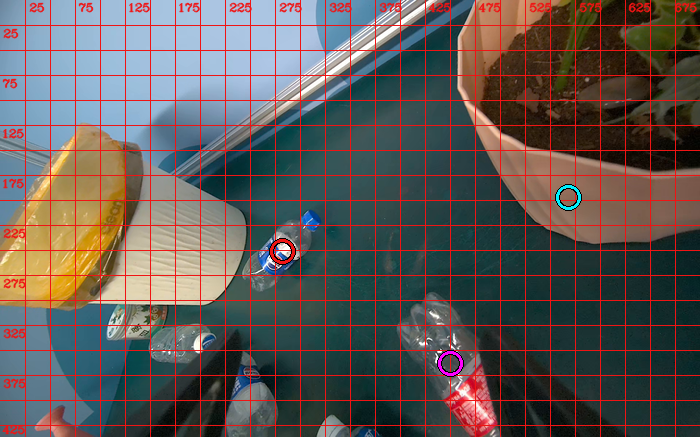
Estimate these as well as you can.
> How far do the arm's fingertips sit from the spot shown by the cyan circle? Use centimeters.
15.2
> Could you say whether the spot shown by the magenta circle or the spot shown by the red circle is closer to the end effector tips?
spot shown by the magenta circle
